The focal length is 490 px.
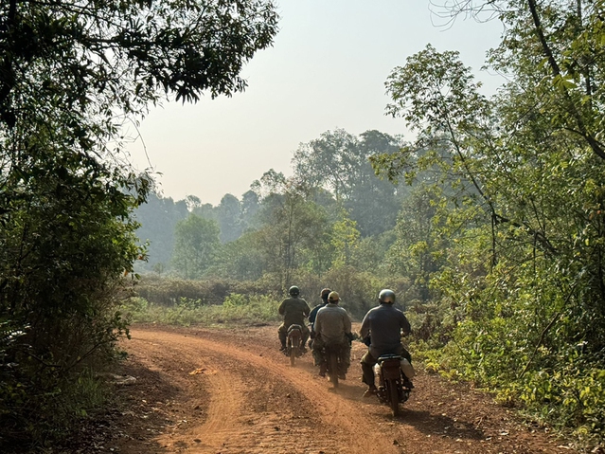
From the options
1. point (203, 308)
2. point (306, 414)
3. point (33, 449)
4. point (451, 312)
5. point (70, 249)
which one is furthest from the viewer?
point (203, 308)

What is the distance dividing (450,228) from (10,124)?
938 centimetres

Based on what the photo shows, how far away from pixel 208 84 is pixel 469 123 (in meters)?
6.93

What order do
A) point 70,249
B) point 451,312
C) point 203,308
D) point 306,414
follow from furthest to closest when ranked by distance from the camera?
point 203,308 → point 451,312 → point 306,414 → point 70,249

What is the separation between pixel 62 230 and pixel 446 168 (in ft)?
28.0

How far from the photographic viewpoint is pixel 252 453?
221 inches

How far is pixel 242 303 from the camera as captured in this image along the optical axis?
92.3 feet

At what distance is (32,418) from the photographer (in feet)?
17.7

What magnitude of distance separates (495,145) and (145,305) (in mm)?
19595

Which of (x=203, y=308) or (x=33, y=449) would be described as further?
(x=203, y=308)

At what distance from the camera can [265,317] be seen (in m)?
22.6

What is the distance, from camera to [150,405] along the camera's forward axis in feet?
25.5

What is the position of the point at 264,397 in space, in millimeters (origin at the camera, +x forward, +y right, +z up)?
(8258, -633, -2850)

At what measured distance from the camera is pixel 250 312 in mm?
23737

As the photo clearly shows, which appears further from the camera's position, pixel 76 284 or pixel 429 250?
pixel 429 250

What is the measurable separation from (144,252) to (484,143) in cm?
726

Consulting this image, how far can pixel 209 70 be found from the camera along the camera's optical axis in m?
6.20

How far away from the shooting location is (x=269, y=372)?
10.5 metres

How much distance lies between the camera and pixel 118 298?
8.39 m

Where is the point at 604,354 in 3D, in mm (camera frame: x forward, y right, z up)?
(6687, 4093, -1732)

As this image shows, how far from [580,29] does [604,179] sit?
2045mm

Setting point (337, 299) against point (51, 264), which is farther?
point (337, 299)

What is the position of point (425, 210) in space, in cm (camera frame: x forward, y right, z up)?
(3315, 827, 108)
